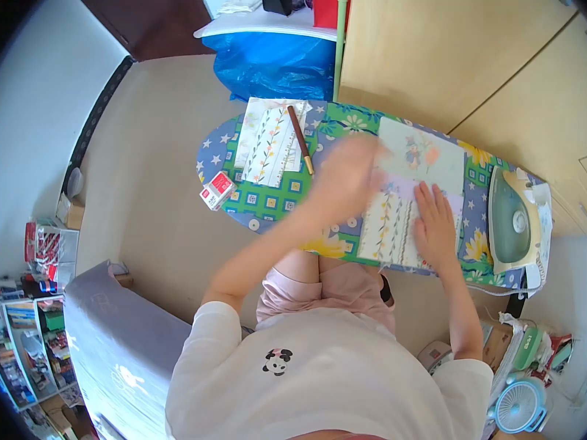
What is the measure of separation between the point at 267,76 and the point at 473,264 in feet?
2.628

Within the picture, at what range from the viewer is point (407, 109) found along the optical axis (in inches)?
16.86

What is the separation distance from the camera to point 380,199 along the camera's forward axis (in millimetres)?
378

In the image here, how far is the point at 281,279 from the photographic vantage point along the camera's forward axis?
1.629ft

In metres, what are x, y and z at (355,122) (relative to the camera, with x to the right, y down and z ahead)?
(0.115, -0.186, 0.389)

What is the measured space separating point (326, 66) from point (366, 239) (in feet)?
1.929

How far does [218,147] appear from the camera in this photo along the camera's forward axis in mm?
402

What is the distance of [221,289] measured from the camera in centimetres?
33.2

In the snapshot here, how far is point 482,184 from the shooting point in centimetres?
36.2

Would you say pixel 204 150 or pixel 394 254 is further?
pixel 204 150

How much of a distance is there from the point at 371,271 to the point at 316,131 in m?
0.507

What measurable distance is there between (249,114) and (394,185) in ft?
0.999

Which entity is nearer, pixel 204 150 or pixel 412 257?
pixel 412 257

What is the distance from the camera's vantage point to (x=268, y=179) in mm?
392

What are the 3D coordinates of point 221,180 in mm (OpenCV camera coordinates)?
(-123, -68, 370)

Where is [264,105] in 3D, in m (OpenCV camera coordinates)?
(-0.059, -0.223, 0.397)

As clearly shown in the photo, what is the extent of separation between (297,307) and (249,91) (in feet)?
2.559

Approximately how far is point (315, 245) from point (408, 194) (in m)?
0.196

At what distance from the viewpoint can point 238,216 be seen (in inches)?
15.23

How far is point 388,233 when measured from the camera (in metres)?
0.372
